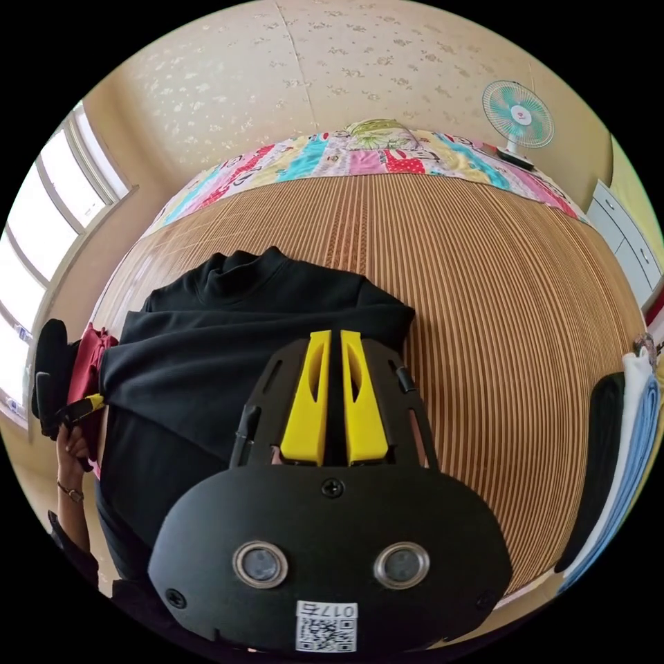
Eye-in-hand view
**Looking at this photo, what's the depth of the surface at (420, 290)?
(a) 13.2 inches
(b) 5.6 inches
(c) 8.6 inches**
c

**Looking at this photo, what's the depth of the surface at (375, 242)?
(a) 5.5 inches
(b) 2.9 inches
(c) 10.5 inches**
c

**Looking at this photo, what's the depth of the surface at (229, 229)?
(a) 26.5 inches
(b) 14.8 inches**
b

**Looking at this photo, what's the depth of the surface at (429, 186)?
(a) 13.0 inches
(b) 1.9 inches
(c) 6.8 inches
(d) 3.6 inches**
a

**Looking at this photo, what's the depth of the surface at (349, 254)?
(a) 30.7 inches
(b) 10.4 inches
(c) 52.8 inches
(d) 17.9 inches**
b

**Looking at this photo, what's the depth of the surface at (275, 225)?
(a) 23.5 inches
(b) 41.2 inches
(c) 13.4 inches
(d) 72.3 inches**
c

